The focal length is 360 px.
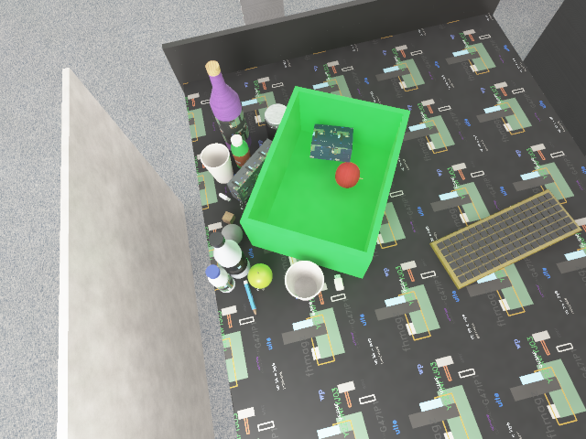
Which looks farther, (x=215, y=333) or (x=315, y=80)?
(x=215, y=333)

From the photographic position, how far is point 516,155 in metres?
1.01

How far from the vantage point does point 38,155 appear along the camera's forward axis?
215.8cm

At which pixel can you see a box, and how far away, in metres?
(249, 173), 0.957 metres

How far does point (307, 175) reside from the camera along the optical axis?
1030 millimetres

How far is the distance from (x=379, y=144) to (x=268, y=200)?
36.2 cm

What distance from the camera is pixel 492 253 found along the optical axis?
0.90 m

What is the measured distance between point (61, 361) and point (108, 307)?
0.21 meters

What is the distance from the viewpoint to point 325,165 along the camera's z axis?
3.403ft

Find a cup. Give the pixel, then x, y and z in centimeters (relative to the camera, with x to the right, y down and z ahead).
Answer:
[215,159], at (-21.8, -16.9, 101.5)

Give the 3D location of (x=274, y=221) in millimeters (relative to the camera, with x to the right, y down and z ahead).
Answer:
(-51, 6, 982)

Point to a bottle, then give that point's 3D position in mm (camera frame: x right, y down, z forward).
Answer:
(220, 278), at (-166, 134, 819)

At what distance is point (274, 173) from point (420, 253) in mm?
430

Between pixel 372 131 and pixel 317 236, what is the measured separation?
0.33 m

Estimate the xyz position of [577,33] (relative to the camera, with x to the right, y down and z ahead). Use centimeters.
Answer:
(131.5, -86.2, 166.4)

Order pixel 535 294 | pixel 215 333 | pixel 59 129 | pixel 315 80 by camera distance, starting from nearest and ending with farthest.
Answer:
1. pixel 535 294
2. pixel 315 80
3. pixel 215 333
4. pixel 59 129

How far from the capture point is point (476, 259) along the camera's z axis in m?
0.90

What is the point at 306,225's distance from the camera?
38.27 inches

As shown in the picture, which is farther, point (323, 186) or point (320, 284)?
point (323, 186)

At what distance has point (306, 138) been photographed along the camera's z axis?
1.08 meters
